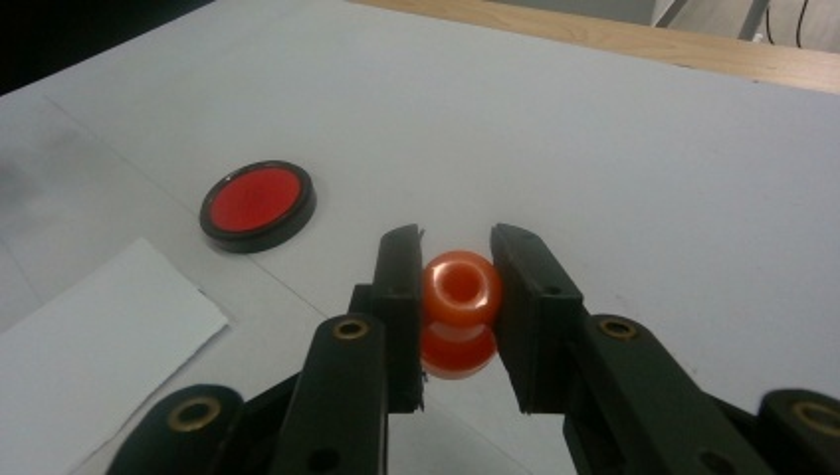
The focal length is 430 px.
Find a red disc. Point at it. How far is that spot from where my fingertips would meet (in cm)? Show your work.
Where the fingertips would meet: at (452, 270), depth: about 11.2 cm
Red disc: at (258, 196), depth: about 25.7 cm
Ahead = object depth - fingertip depth = 25.7 - 11.2 = 14.5 cm
Right of the fingertips: about -10.4 cm
Down from the fingertips: about -3.3 cm
Straight-line distance = sqrt(ahead^2 + right^2 + down^2) = sqrt(14.5^2 + (-10.4)^2 + (-3.3)^2) = 18.1 cm
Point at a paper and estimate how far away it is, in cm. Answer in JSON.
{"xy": [94, 351], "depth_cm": 21.3}
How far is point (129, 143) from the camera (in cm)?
34.7
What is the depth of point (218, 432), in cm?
5.4
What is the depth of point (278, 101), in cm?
35.6
